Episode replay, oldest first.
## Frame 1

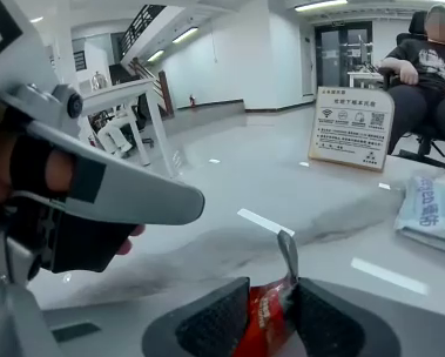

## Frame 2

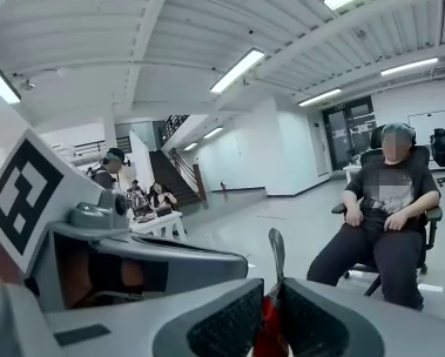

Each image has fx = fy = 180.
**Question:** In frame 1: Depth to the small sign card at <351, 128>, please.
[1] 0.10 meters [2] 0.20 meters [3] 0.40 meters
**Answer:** 2

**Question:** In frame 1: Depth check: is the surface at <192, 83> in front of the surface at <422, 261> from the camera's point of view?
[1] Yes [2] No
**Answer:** 2

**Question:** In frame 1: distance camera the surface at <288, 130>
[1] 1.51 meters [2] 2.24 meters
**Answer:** 2

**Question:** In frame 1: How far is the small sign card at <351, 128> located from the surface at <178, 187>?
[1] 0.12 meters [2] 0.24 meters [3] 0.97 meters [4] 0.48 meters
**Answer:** 2

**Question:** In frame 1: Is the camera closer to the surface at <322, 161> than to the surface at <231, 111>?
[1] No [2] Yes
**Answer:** 2

